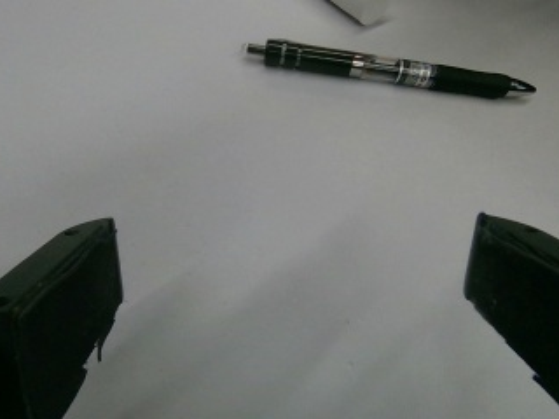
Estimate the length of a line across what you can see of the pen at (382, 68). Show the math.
Actual span ≈ 15.1 cm
Edges: (244, 48), (535, 91)
Apparent span = √((535 - 244)² + (91 - 48)²) = 294 px
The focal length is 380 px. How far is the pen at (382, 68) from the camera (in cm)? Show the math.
Depth = focal length × actual span / apparent span = 380 × 15.1 / 294 = 19.5 cm
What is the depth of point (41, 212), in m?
0.134
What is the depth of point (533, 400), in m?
0.117
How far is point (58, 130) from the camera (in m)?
0.155
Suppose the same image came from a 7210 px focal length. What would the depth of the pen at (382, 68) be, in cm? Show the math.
Depth = focal length × actual span / apparent span = 7210 × 15.1 / 294 = 370.3 cm
